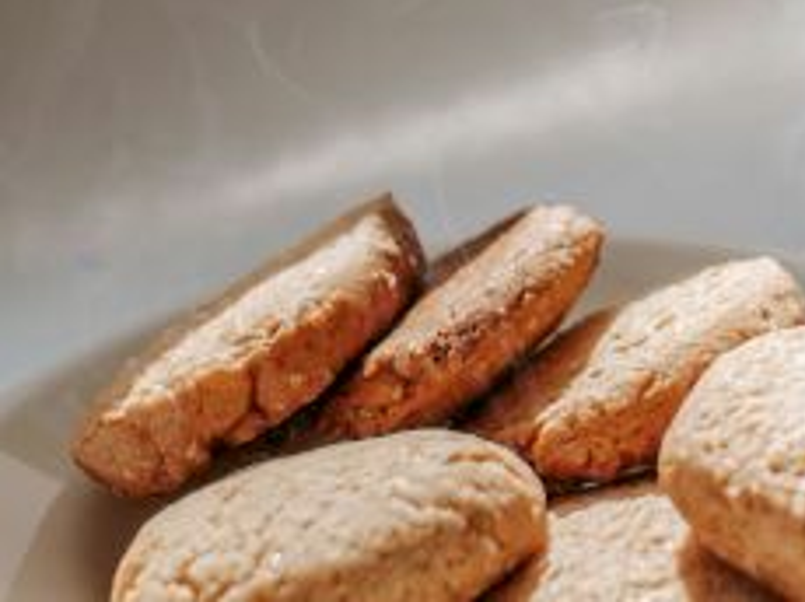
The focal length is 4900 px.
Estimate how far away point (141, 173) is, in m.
0.819
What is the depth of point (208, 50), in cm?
83.4
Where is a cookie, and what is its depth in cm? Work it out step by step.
Position in the image: (250, 355)
Endpoints: (92, 474), (414, 232)
Size in pixels = sqrt((414 - 92)**2 + (474 - 232)**2) = 403 px
Physical size ~ 5.3 cm
Distance from the camera = focal length * physical size / size in pixels = 4900 * 5.3 / 403 = 64.4 cm
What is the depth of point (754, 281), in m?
0.666
